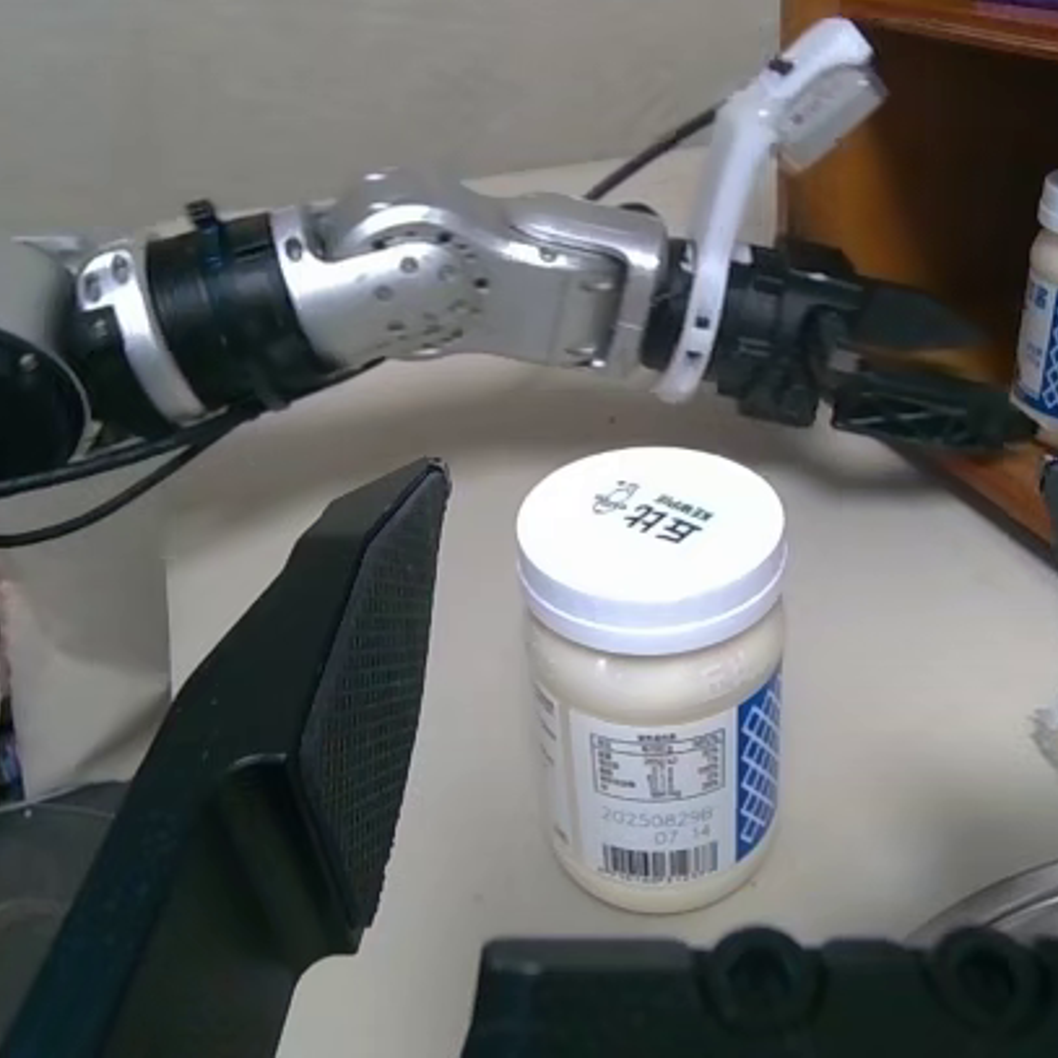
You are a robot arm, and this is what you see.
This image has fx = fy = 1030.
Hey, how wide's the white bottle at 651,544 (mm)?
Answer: Somewhere near 49 millimeters.
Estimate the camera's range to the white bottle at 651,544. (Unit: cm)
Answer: About 20 centimeters from the camera.
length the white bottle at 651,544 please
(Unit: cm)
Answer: 10 centimeters or so.
